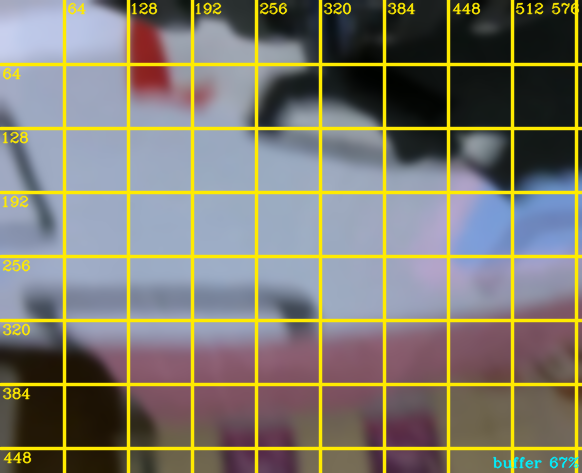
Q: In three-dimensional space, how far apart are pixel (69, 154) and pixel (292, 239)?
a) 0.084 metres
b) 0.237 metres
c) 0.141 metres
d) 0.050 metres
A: c
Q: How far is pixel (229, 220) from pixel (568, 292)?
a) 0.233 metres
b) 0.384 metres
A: b
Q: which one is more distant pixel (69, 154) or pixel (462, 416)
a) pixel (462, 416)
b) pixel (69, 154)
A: a
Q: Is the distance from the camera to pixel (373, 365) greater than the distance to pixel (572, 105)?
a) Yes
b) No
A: a
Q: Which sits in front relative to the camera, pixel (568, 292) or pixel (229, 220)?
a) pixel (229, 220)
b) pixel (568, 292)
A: a
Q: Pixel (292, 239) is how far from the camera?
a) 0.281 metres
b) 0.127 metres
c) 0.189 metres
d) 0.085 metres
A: a
